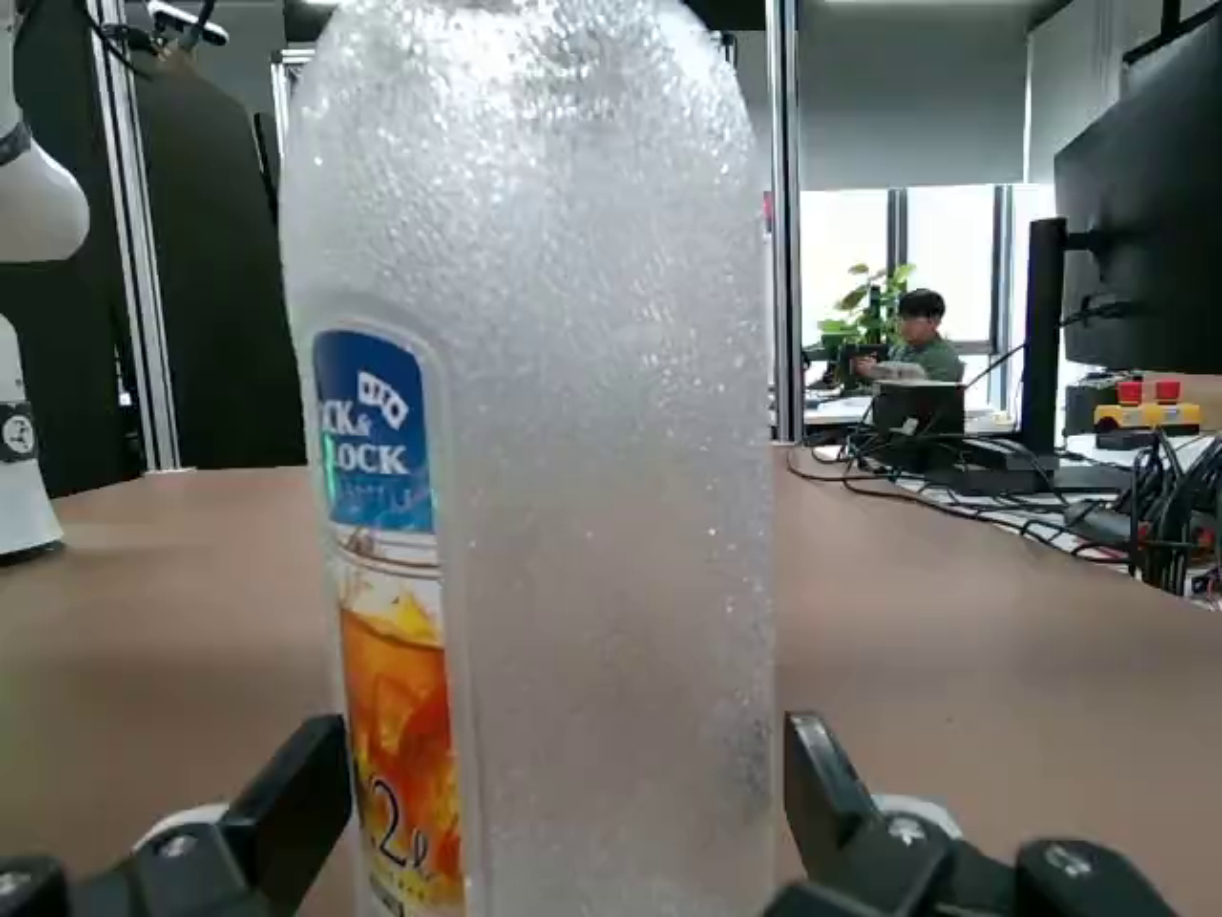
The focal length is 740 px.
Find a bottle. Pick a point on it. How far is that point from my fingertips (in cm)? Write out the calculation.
Where the fingertips would meet: pixel (573, 721), depth ≈ 15.6 cm
Bottle: pixel (520, 218), depth ≈ 10.6 cm
Ahead = object depth − fingertip depth = 10.6 − 15.6 = -5.0 cm
Right of the fingertips ≈ -0.5 cm
Down from the fingertips ≈ -8.9 cm
Total distance = √(ahead² + right² + down²) = √((-5.0)² + (-0.5)² + (-8.9)²) = 10.2 cm
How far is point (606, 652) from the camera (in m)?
0.12
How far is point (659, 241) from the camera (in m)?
0.11
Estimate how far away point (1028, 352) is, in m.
0.92
